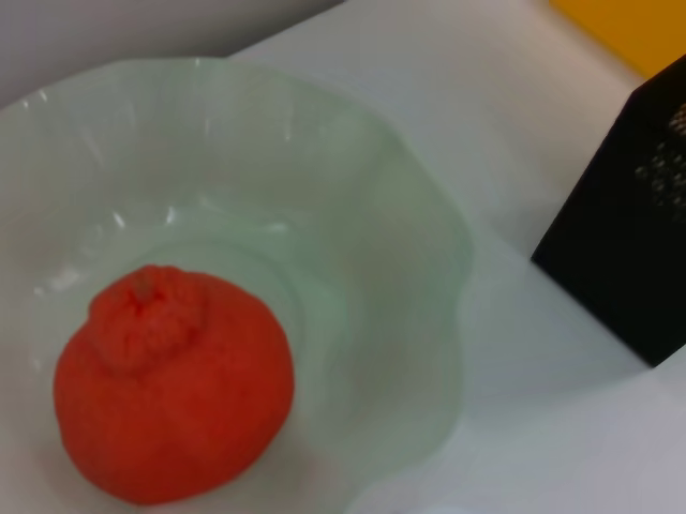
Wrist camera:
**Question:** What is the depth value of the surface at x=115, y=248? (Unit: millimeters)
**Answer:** Roughly 292 mm.

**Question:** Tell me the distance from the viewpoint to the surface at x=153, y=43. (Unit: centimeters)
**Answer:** The camera is 36.7 cm from the surface at x=153, y=43.

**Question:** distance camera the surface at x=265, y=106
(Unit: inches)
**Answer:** Roughly 11.5 in from the viewpoint.

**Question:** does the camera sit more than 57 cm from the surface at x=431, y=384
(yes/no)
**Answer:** No.

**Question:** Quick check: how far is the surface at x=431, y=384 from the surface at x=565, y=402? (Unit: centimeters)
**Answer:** I'd say 5.6 cm.

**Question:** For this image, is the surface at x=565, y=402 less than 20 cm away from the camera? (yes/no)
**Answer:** No.

